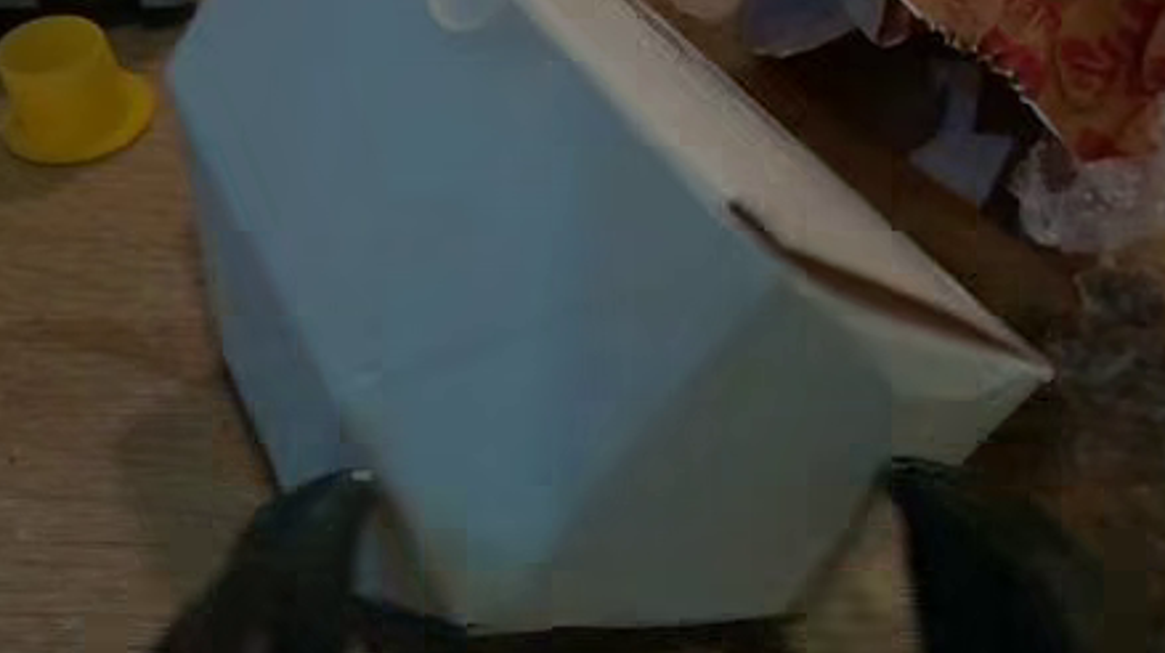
1. Is the breadth of the yellow cap smaller than 1 cm?
Nope
2. Which object has the greater depth, the box at (532, 277) or the yellow cap?
yellow cap
